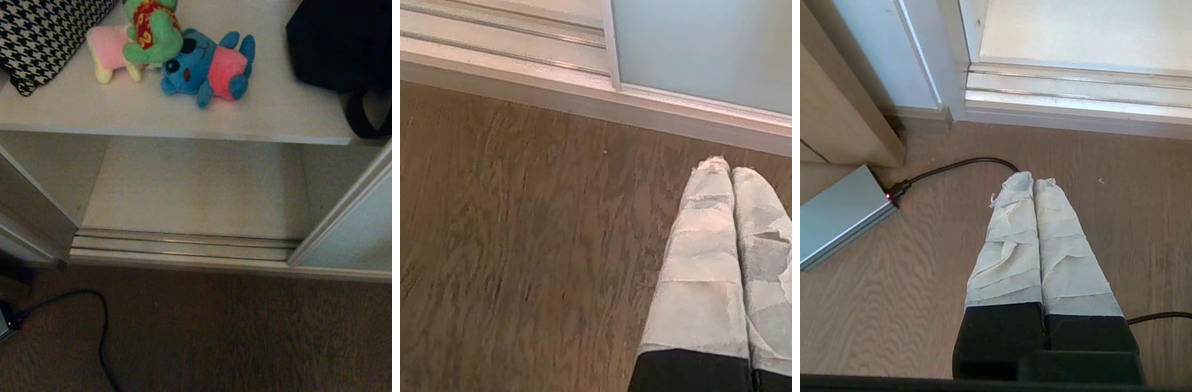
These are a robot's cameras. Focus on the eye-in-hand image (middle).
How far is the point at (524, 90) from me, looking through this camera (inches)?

Around 29.4 inches.

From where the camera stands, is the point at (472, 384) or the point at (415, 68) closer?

The point at (472, 384).

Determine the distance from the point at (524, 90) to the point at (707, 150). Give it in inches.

Around 10.6 inches.

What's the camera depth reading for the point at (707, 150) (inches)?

Around 28.7 inches.

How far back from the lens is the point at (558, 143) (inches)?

Around 29.8 inches.

